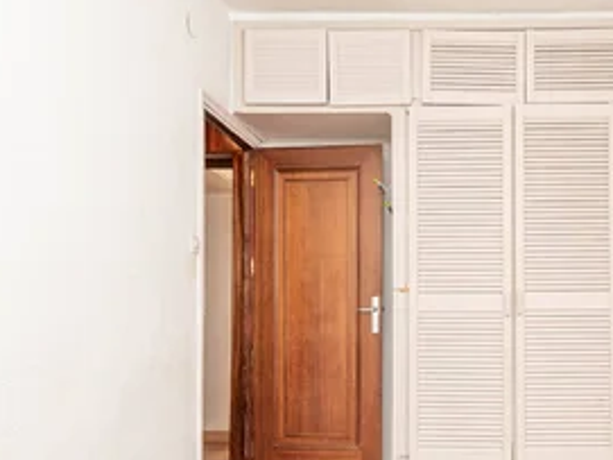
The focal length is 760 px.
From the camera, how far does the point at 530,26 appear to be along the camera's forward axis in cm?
394

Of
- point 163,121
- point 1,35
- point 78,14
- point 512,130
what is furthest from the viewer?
point 512,130

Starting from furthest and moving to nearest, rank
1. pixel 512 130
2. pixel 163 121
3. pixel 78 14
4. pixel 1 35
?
pixel 512 130, pixel 163 121, pixel 78 14, pixel 1 35

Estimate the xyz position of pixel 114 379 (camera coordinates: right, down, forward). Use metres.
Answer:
(-0.65, 0.52, 2.73)

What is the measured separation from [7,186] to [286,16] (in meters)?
2.34

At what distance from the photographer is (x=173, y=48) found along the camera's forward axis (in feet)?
11.1

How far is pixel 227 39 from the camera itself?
4.15 m

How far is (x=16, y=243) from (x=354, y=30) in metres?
2.42

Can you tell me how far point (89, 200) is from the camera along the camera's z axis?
2615mm

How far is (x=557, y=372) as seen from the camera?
3757mm

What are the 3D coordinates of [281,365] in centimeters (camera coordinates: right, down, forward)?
(-14, 81, 451)

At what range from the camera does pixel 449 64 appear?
399 centimetres

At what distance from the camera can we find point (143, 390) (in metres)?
2.96

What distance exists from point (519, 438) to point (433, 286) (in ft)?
3.00

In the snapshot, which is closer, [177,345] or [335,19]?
[177,345]

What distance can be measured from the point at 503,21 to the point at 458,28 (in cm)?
24

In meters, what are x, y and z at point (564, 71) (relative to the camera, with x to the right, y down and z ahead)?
(1.35, -0.83, 3.88)

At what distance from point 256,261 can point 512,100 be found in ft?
5.73

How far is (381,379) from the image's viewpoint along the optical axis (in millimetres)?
4394

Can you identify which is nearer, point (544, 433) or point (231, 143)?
point (544, 433)

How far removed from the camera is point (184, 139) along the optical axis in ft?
11.5

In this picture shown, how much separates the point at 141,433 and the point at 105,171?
979mm

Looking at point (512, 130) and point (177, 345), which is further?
point (512, 130)
